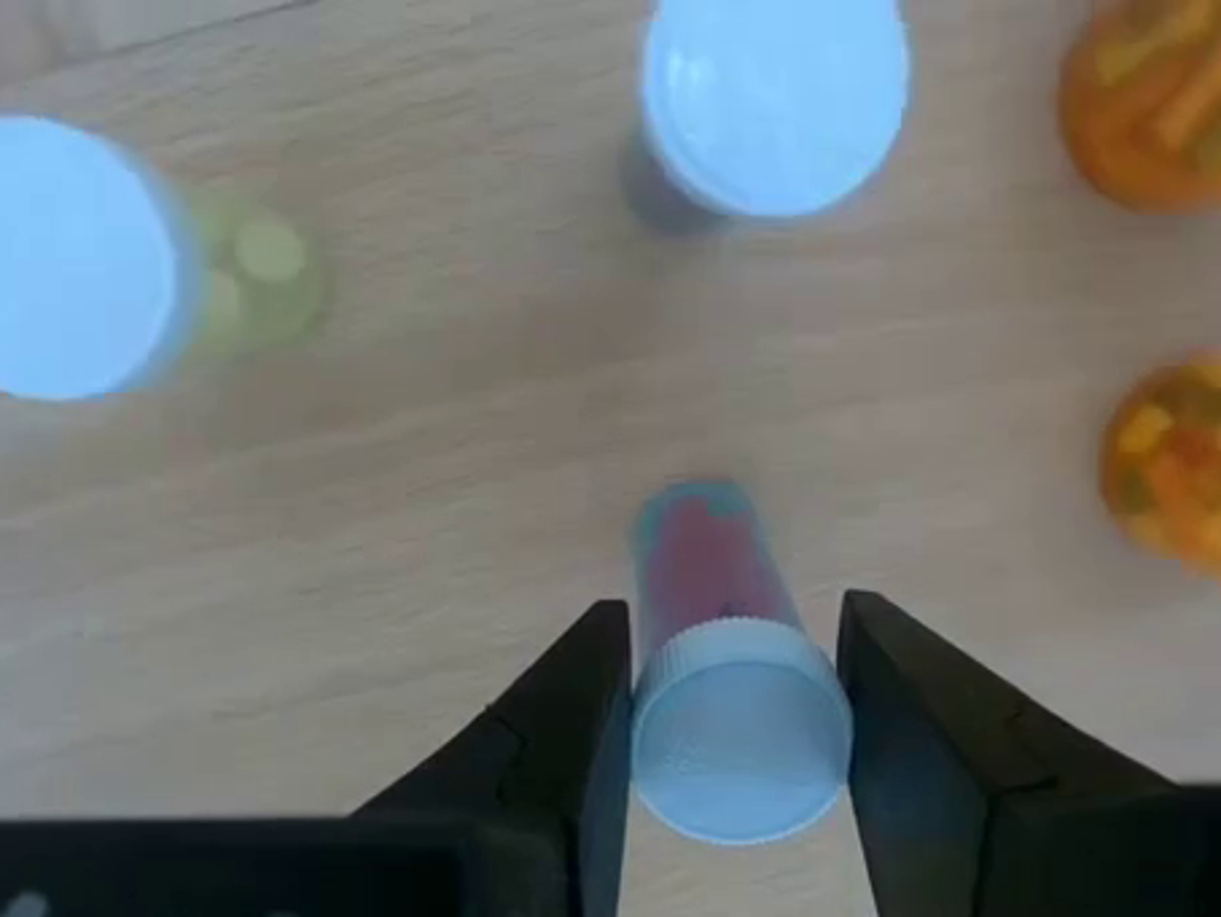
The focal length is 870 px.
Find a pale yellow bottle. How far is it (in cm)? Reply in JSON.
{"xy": [92, 278], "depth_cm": 8.1}
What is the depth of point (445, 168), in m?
0.138
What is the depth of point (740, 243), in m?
0.144
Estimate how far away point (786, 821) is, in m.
0.096
